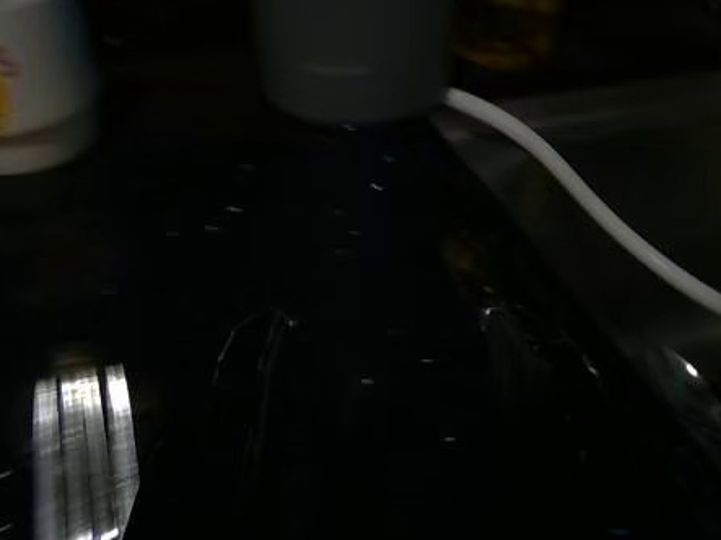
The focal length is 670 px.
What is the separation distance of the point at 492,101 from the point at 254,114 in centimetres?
14.8

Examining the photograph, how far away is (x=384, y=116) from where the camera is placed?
366mm

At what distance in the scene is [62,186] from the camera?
1.037 ft

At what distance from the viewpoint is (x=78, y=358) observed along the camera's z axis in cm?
22.4

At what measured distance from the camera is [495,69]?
1.393 feet

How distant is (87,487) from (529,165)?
0.307 m

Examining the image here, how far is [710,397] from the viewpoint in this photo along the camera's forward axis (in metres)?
0.498

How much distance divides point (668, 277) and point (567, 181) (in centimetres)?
8.2

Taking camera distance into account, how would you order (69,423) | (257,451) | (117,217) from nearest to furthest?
(257,451) → (69,423) → (117,217)

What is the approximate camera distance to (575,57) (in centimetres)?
43.8

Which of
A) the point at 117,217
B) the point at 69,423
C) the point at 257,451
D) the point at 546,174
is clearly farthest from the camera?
the point at 546,174

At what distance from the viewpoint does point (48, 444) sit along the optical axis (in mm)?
196

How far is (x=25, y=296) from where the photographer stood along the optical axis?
0.251 m

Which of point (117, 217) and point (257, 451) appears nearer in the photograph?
point (257, 451)

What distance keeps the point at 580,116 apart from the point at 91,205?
0.298 meters

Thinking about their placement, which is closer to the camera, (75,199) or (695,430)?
(75,199)

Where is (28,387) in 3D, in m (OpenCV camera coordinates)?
(-0.110, 0.039, 0.214)

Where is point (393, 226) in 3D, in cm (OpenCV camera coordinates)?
(1.4, -1.9, 28.8)

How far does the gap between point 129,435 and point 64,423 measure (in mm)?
22

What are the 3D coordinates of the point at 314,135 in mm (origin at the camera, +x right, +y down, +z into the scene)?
(-26, -74, 359)

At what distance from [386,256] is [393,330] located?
0.154 feet

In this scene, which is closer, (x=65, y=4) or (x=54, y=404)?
(x=54, y=404)

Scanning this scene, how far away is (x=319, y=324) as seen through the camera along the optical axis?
234 mm
